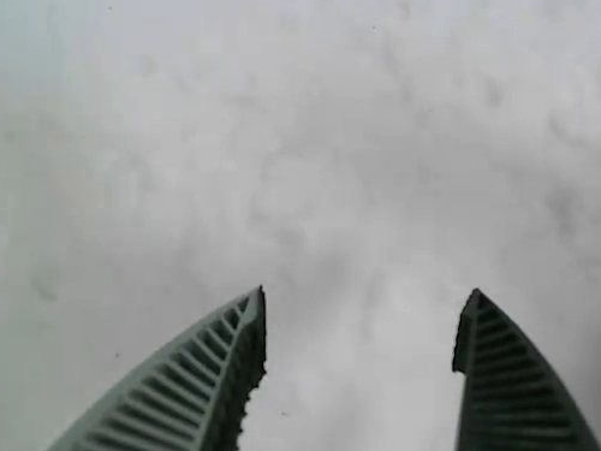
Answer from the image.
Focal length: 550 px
Query: Give the depth of the point at [22, 250] relative to the camera. Measure in centimetres. Answer in a sentence.
Result: In this image, the depth of the point at [22, 250] is roughly 16.7 cm.
Query: Where along the depth axis is the point at [160, 40], counting from the camera? Measure in centimetres. Answer in a sentence.
Result: From the lens, the point at [160, 40] is about 16.4 cm away.
Query: Let me know the depth of the point at [178, 158]. Measure in centimetres. Answer in a sentence.
Result: The picture puts the point at [178, 158] at a depth of 16.1 cm.
Query: Depth estimate for the point at [93, 385], please. Measure in centimetres. Answer in a sentence.
Result: From the viewpoint of this photo, the point at [93, 385] is 16.1 cm away.
